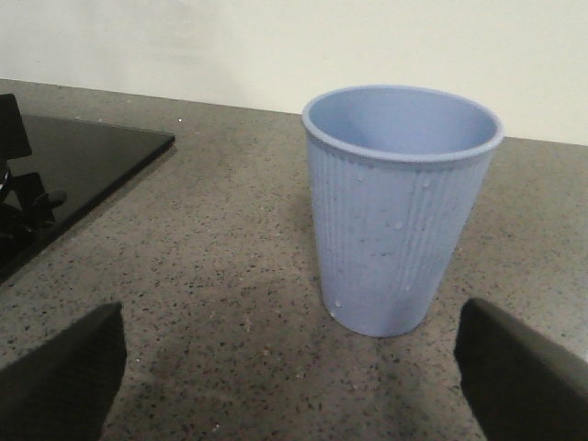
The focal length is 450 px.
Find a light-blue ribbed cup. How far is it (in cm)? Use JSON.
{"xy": [402, 165], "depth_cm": 15.1}
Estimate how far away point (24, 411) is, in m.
0.073
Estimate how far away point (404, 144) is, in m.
0.224
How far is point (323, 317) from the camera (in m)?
0.234
